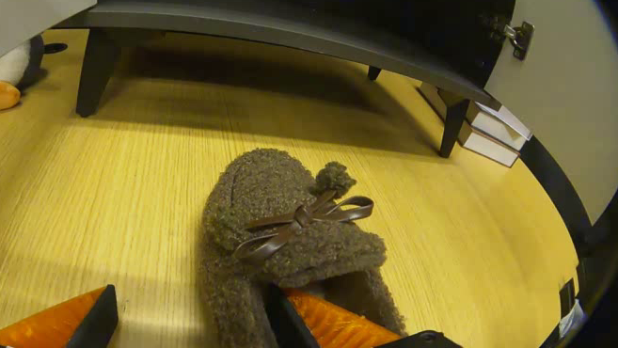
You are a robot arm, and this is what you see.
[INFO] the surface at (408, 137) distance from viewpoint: 40 centimeters
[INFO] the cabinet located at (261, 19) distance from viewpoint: 27 centimeters
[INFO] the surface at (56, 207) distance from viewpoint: 15 centimeters
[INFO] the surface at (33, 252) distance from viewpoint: 12 centimeters
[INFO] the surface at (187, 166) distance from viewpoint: 23 centimeters
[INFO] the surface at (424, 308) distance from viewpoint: 21 centimeters
